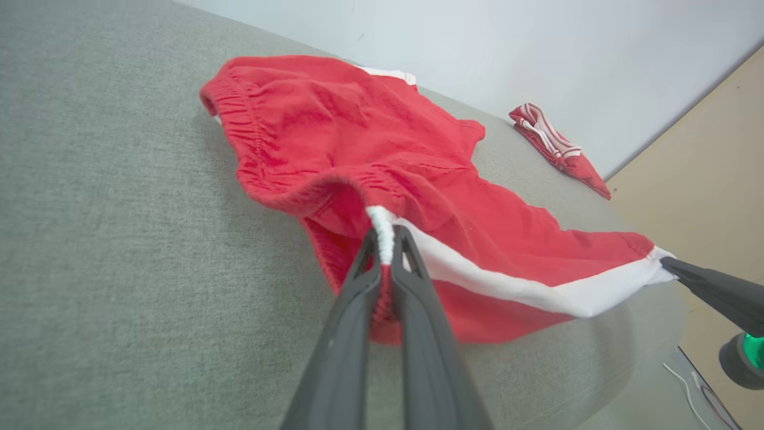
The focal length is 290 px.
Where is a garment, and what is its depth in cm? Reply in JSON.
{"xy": [561, 153], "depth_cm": 50.6}
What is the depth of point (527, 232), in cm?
28.9
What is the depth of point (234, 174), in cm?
17.5
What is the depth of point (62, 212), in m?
0.124
